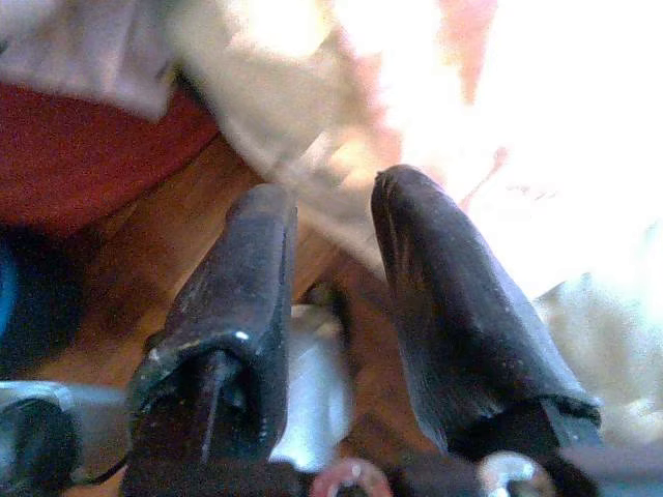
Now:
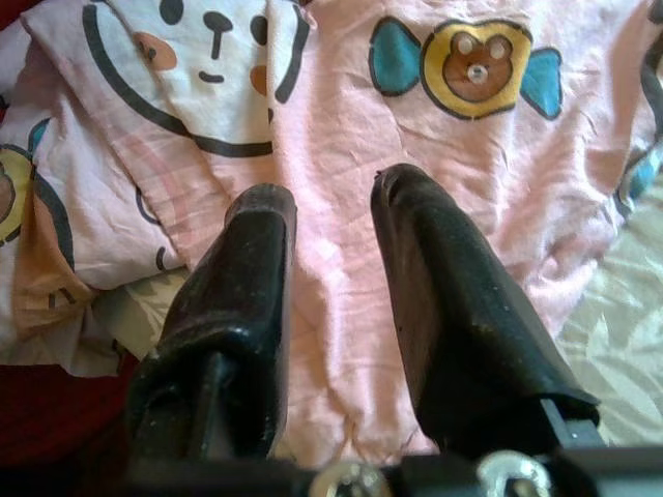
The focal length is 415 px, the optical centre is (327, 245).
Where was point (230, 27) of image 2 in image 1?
out of view
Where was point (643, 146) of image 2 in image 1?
out of view
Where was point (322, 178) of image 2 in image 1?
out of view
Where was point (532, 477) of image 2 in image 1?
on the gripper
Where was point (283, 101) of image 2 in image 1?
out of view
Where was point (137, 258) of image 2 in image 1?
out of view
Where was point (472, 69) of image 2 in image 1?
out of view
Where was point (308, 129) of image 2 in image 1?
out of view
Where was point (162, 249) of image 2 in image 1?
out of view
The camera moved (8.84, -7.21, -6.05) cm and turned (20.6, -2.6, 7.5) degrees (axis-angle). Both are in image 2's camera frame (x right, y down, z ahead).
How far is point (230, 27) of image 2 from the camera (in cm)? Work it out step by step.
Same point in image 1: out of view, so can't triangulate
Estimated depth ≈ 29.5 cm
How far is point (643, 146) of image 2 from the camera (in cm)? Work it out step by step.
Same point in image 1: out of view, so can't triangulate
Estimated depth ≈ 27.0 cm
